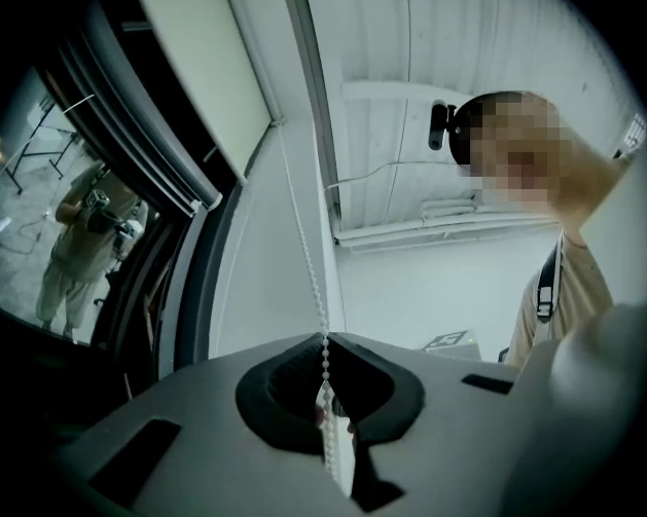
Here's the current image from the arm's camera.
what depth is the spot at (229,141) at

34.7 centimeters.

please estimate depth for the spot at (407,187)

153.3 centimeters.

How far back from the lens is the spot at (223,349)?

22.8 centimeters.

Find the depth of the spot at (231,299).

27.0 centimeters.

Find out if the spot at (307,265) is farther than 20 centimeters from the camera

Yes.

